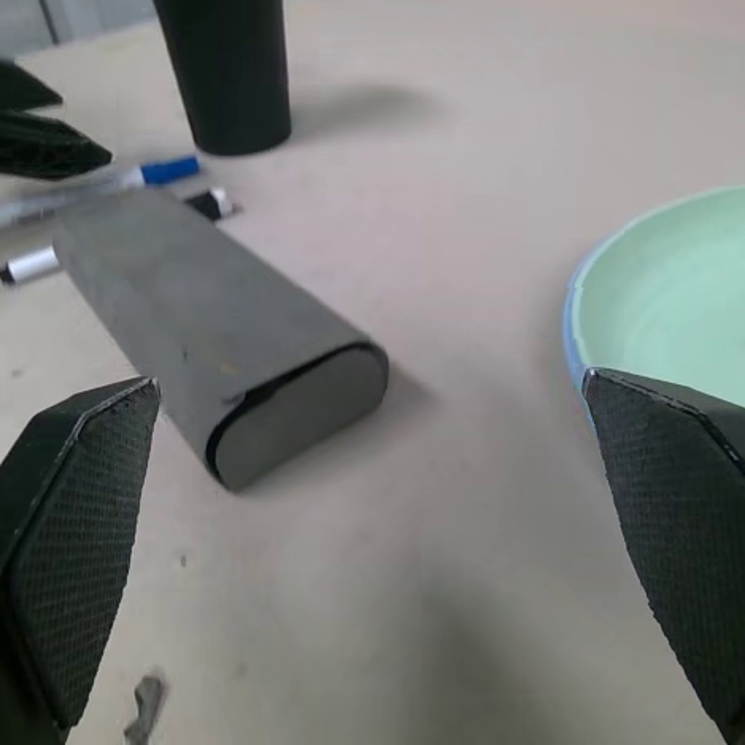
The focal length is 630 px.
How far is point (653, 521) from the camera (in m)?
0.08
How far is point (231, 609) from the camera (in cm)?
15.3
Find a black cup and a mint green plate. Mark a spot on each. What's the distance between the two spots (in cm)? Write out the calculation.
Black cup: pixel (221, 26), depth ≈ 32.6 cm
Mint green plate: pixel (706, 296), depth ≈ 21.1 cm
Offset in the image plane ≈ 23.8 cm
Depth offset = 32.6 - 21.1 = 11.5 cm
Distance = √(offset in the image plane² + depth offset²) = √(23.8² + 11.5²) = 26.4 cm
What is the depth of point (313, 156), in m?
0.36
